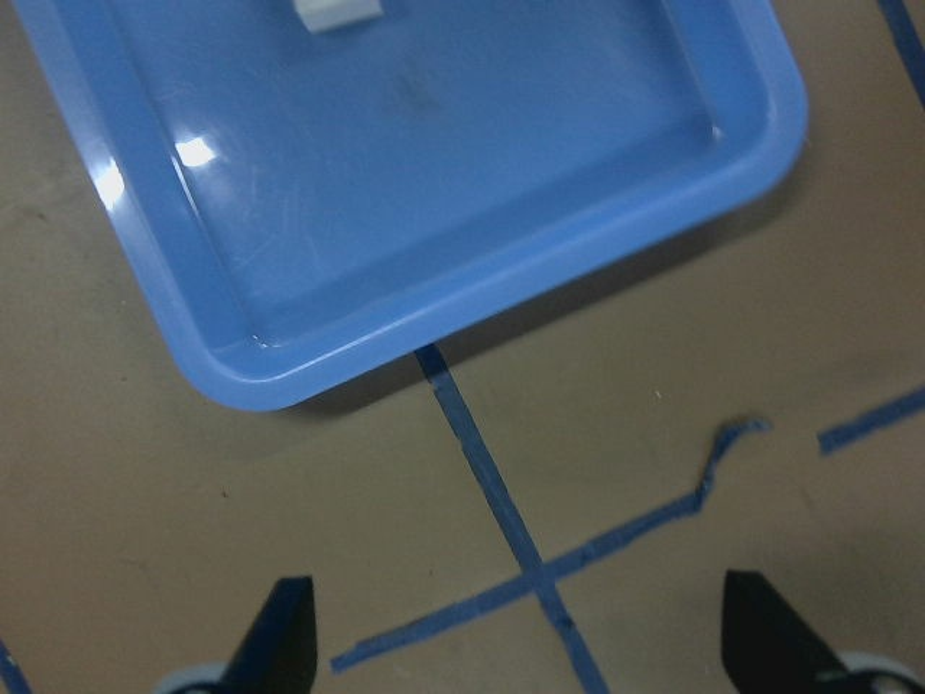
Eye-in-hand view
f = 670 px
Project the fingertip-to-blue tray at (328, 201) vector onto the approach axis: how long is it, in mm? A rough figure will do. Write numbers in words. One hundred forty-two millimetres
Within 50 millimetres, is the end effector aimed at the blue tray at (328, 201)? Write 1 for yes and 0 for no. 0
